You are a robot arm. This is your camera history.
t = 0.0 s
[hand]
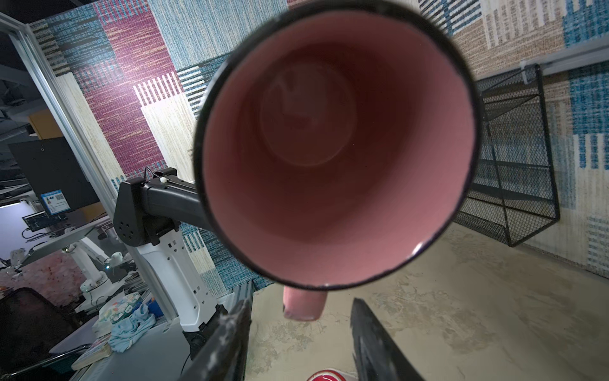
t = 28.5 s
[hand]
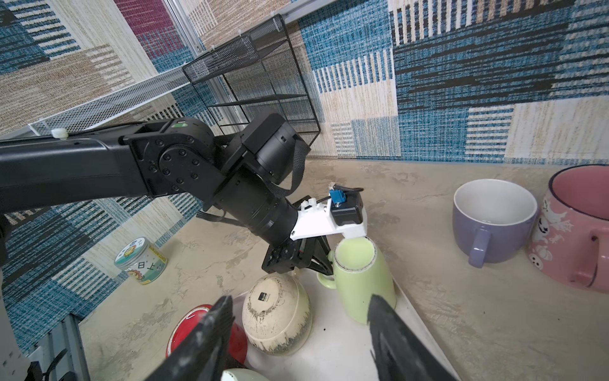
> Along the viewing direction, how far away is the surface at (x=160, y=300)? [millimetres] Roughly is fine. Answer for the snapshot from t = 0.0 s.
737 millimetres
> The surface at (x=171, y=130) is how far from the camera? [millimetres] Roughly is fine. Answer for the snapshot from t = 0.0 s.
683 millimetres
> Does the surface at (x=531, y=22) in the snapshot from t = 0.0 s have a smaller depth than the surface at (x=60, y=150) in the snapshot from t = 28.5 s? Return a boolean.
false
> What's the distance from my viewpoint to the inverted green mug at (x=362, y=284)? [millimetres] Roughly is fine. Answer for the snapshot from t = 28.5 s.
268 millimetres
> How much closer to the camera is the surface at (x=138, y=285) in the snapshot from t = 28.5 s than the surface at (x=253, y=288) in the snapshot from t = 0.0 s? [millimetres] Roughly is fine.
216 millimetres
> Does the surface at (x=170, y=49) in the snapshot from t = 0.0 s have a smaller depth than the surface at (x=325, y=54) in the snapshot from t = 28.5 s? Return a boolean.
false
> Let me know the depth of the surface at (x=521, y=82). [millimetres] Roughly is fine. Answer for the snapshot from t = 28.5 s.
384 millimetres
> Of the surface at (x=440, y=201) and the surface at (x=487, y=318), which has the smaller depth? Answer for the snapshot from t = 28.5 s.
the surface at (x=487, y=318)
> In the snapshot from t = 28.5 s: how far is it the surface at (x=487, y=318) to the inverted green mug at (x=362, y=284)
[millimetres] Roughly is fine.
168 millimetres
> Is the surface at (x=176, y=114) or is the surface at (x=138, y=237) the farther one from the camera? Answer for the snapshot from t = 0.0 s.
the surface at (x=176, y=114)
